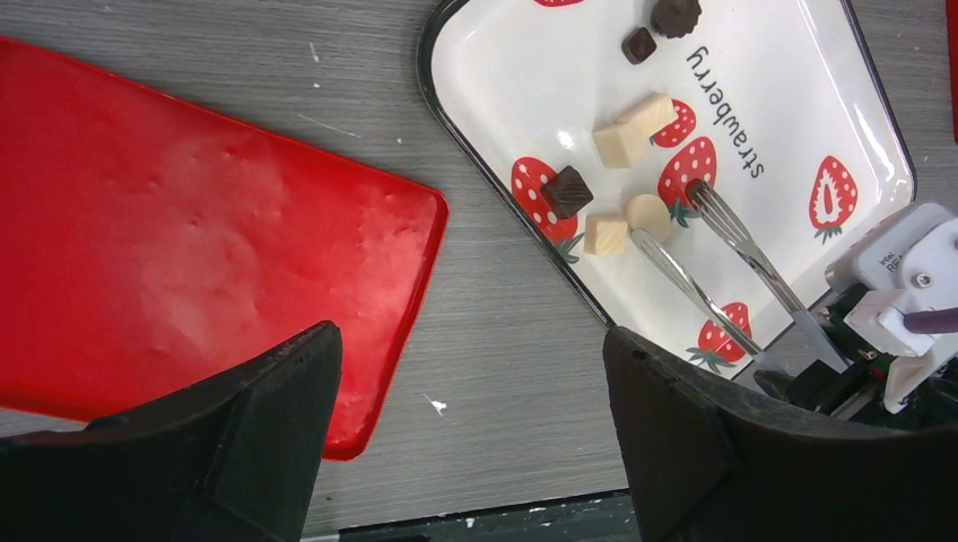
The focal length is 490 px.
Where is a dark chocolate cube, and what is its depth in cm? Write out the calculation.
Location: (567, 190)
Edge pixels: (554, 175), (578, 211)
Apparent size = √((578 - 554)² + (211 - 175)²) = 43 px
Physical size ≈ 2.8 cm
Distance from the camera = focal length · physical size / apparent size = 490 · 2.8 / 43 = 31.9 cm
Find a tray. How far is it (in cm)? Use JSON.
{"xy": [508, 90], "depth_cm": 30.3}
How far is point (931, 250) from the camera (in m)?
0.175
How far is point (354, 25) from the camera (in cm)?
27.6
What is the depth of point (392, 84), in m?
0.290
